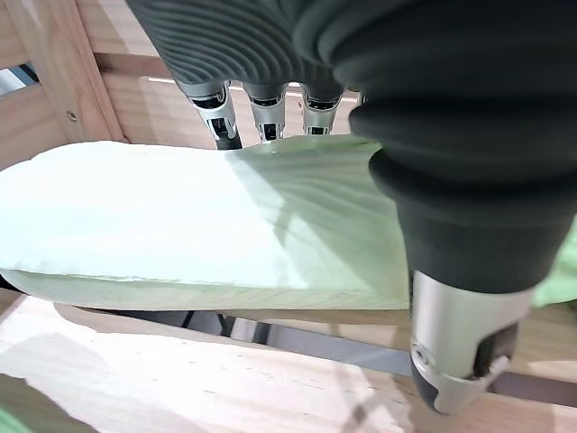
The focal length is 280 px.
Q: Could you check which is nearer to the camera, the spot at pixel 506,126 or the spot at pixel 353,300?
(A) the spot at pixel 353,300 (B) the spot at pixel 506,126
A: (B) the spot at pixel 506,126
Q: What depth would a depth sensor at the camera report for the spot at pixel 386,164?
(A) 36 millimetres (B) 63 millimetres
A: (B) 63 millimetres
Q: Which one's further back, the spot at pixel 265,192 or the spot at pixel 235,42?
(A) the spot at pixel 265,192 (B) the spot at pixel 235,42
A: (A) the spot at pixel 265,192
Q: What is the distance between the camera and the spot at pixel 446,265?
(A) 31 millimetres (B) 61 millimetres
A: (B) 61 millimetres
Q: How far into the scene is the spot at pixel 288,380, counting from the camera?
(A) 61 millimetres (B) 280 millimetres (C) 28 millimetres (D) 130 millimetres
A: (D) 130 millimetres
